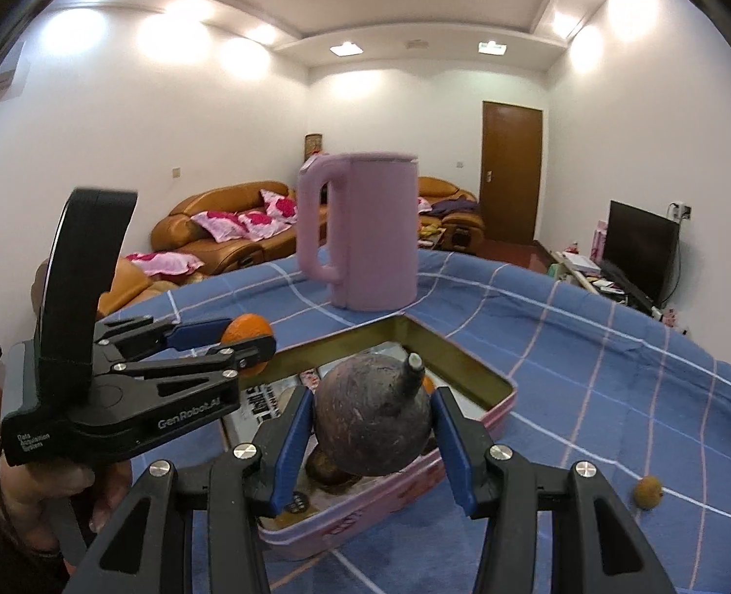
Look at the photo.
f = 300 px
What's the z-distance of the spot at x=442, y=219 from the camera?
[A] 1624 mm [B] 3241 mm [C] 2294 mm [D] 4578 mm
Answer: B
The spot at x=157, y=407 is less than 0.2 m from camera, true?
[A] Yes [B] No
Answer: A
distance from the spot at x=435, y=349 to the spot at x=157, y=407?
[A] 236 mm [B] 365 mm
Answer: A
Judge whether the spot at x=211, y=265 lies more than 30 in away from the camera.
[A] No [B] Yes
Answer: B
